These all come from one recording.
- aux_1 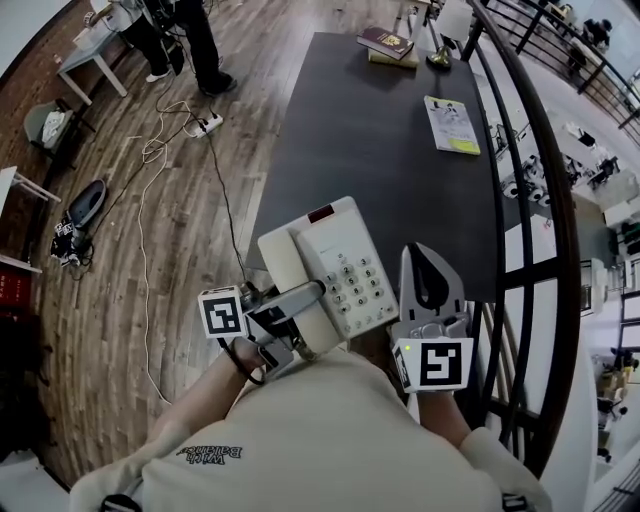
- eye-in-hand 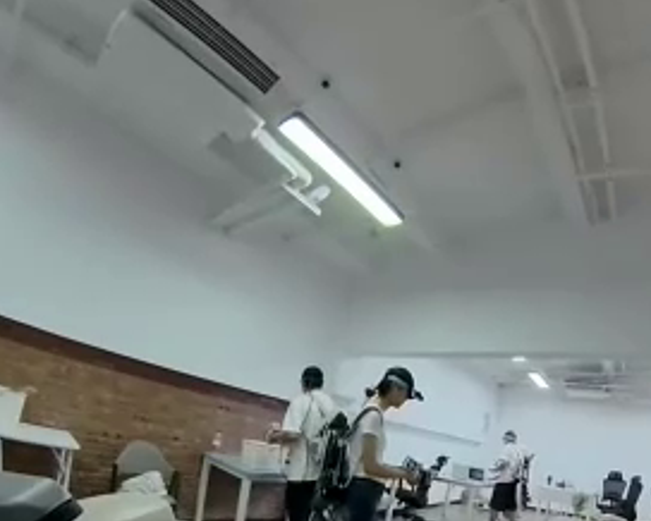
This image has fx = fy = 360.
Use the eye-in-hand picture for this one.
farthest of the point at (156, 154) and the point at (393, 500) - The point at (393, 500)
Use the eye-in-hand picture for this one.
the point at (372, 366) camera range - 4.7 metres
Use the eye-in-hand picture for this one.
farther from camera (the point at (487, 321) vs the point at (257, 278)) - The point at (257, 278)
